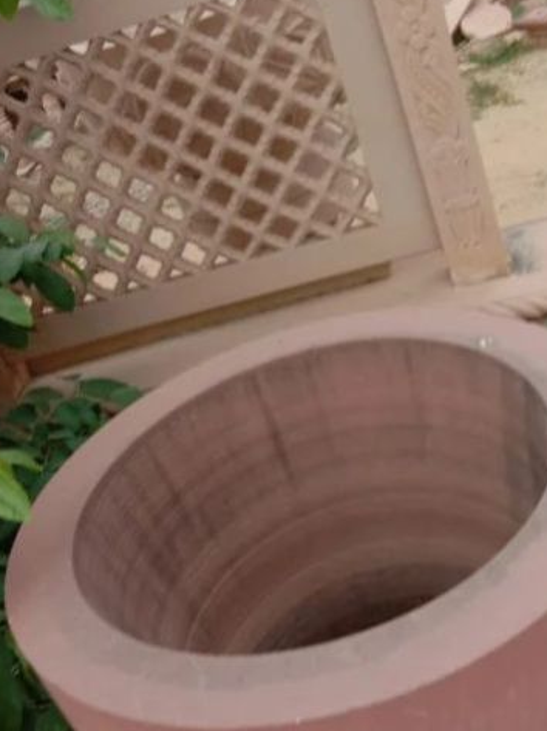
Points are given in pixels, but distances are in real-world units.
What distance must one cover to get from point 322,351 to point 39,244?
0.54m

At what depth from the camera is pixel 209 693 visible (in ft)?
2.53

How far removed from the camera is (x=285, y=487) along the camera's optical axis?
1.34 m

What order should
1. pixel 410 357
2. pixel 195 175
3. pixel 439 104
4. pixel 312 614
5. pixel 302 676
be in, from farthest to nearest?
pixel 195 175 → pixel 439 104 → pixel 312 614 → pixel 410 357 → pixel 302 676

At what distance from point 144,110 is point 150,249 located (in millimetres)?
301

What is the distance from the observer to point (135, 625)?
1.11 metres

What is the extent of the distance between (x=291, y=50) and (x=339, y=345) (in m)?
0.82

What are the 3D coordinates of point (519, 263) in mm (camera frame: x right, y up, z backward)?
(513, 212, -1901)

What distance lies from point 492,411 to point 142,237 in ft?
3.41

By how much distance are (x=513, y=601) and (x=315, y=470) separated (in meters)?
0.60

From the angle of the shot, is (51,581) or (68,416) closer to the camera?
(51,581)

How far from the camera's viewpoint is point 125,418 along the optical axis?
1.20m

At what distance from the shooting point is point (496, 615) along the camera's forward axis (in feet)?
2.44

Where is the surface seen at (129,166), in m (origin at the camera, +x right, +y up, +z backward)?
(-0.30, 0.41, -1.89)

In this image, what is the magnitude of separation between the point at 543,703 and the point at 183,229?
4.51ft

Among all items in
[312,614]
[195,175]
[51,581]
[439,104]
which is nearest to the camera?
[51,581]

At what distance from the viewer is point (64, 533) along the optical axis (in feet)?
3.34

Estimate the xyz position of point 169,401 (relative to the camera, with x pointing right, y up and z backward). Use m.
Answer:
(-0.14, -0.05, -1.19)

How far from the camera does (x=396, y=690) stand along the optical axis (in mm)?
709

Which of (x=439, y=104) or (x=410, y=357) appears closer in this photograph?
(x=410, y=357)

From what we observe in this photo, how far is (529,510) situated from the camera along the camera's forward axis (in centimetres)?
114

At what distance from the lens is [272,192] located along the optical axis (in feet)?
6.35
